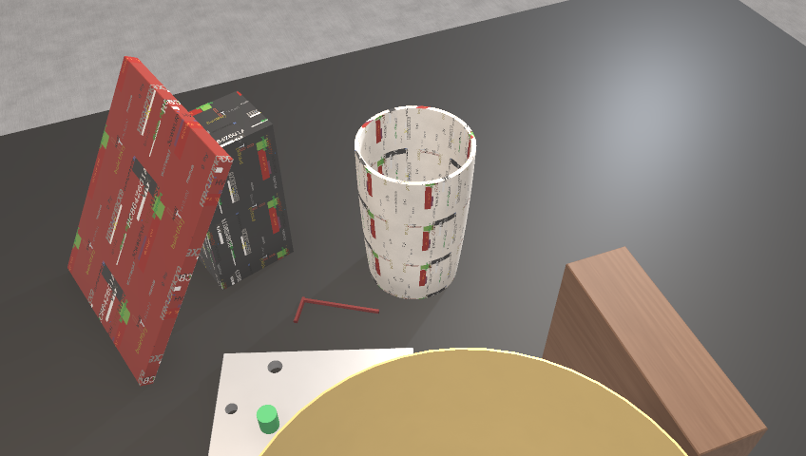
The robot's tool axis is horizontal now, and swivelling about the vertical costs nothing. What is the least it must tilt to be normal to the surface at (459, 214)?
About 2 degrees

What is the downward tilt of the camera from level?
About 47 degrees

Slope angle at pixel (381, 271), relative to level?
About 86 degrees

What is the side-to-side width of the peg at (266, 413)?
About 17 millimetres

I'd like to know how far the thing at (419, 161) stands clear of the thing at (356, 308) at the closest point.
About 23 millimetres

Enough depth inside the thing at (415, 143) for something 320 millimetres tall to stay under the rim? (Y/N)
N

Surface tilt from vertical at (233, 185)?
About 0 degrees

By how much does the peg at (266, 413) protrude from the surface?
About 20 millimetres

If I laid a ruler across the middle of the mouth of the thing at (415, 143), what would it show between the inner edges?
About 100 millimetres

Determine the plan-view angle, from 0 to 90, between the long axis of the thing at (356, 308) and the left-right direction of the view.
About 11 degrees

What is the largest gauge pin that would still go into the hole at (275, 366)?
About 14 millimetres

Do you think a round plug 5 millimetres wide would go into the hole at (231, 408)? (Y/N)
Y

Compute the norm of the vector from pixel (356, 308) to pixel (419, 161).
About 157 millimetres

